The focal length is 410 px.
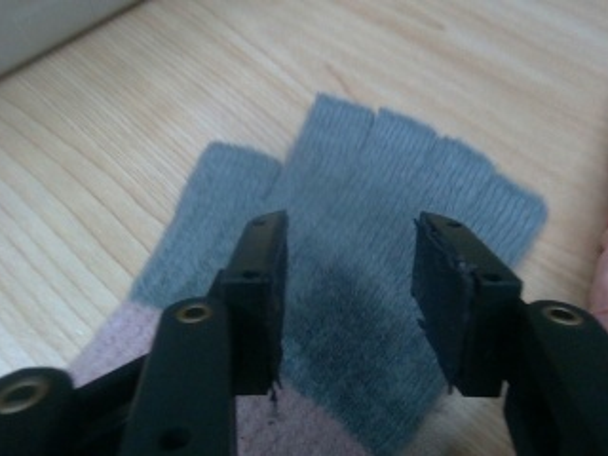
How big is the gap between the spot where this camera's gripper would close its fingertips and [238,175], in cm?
4.4

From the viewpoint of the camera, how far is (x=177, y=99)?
0.17m

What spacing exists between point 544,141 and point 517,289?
12.0cm

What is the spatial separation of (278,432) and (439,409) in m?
0.05

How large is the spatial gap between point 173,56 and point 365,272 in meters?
0.14

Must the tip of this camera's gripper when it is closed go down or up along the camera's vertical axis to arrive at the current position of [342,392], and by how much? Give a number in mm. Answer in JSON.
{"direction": "down", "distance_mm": 29}

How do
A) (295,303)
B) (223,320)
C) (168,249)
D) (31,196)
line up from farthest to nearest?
(31,196) > (168,249) > (295,303) > (223,320)

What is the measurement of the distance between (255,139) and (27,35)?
103mm

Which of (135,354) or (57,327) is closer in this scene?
(135,354)

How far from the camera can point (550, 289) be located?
132 millimetres

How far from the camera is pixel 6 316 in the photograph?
0.13 m

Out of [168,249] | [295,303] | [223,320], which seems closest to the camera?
[223,320]

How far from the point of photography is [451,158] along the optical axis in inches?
5.30

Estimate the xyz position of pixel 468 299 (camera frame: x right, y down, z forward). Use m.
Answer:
(0.028, 0.012, 0.070)

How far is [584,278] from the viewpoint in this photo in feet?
0.44

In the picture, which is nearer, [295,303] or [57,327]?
[295,303]

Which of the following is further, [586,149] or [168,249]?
[586,149]

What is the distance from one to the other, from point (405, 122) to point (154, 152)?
94 millimetres

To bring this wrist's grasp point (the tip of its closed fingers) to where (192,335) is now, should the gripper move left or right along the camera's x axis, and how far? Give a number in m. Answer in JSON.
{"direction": "left", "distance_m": 0.027}

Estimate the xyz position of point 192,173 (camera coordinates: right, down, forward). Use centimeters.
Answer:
(-4.0, -2.0, 15.0)

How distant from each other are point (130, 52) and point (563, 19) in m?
0.20

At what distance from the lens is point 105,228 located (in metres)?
0.14

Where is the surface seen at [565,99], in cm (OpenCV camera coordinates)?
(11.1, -5.5, 17.2)

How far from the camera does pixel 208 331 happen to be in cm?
6.1

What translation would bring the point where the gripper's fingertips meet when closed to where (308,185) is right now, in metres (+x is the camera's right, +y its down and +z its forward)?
(-0.009, -0.020, 0.018)

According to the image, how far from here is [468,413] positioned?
11.3 cm

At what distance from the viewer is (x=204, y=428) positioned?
4.5 centimetres
